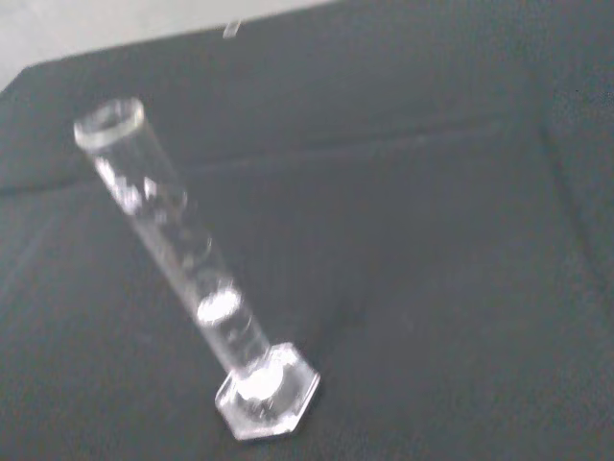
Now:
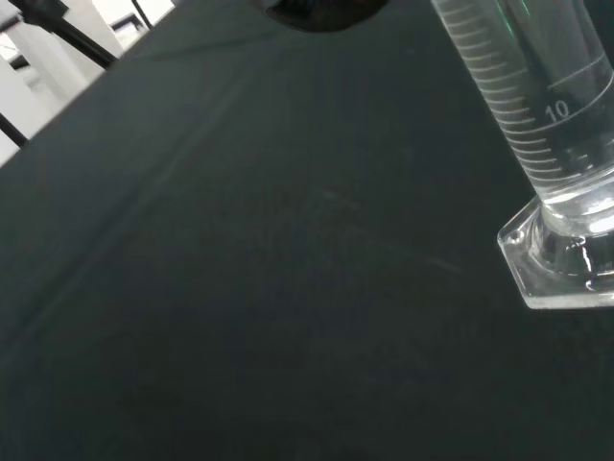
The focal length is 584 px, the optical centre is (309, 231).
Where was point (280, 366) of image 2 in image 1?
out of view
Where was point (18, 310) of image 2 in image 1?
out of view
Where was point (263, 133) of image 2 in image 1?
[74, 284]
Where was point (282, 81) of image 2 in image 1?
[85, 230]
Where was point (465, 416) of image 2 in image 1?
out of view
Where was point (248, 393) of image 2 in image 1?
out of view
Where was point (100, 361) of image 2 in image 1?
out of view
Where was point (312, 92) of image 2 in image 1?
[116, 242]
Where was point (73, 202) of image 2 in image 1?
out of view
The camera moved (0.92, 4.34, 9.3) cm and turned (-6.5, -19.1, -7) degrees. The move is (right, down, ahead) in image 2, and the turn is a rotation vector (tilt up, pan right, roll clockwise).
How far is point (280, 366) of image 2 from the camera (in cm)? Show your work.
Match in image 1: out of view, so can't triangulate
Depth by eye ≈ 26.4 cm
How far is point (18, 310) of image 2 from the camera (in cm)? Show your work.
Match in image 1: out of view, so can't triangulate
Depth by eye ≈ 37.9 cm
